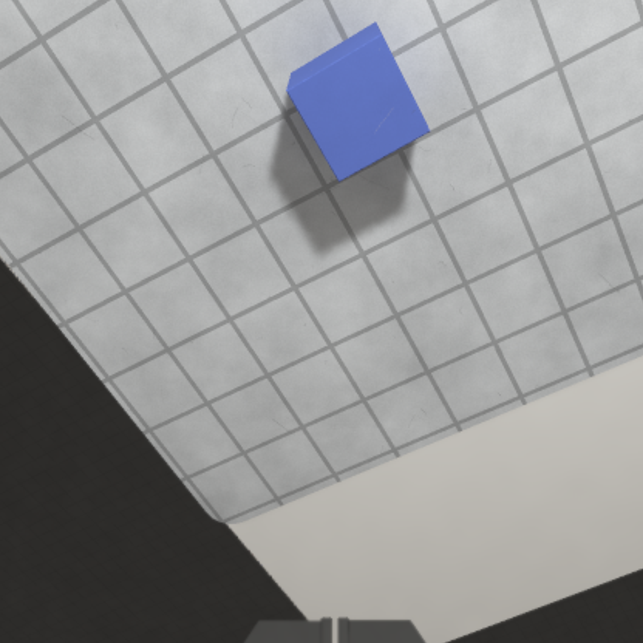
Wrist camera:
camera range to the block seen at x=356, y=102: 31 cm
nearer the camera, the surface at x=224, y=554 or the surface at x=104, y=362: The surface at x=104, y=362
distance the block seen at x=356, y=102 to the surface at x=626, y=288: 19 cm
